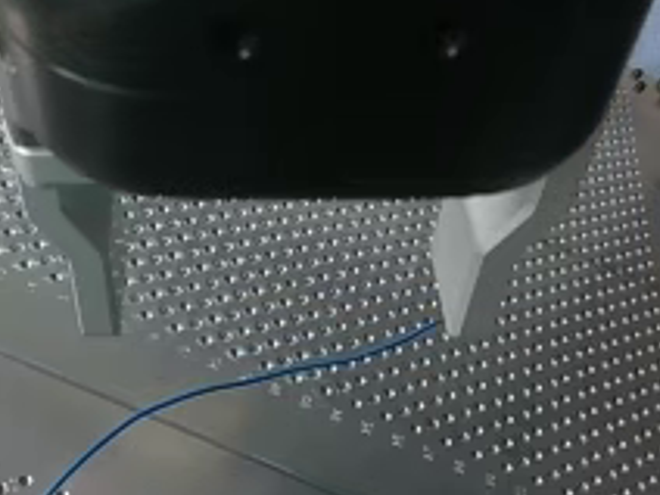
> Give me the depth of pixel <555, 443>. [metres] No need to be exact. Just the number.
0.63
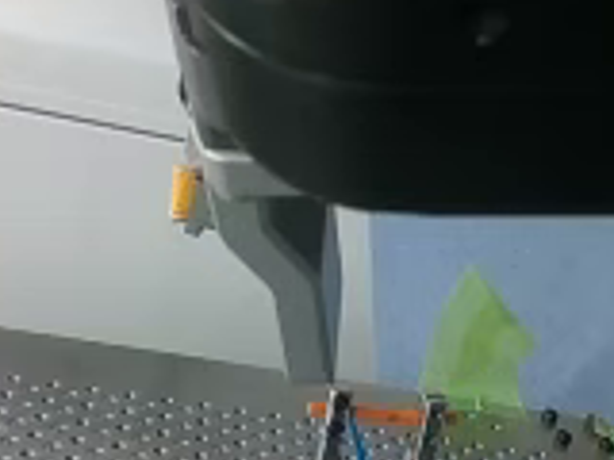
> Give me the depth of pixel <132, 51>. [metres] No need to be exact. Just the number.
1.36
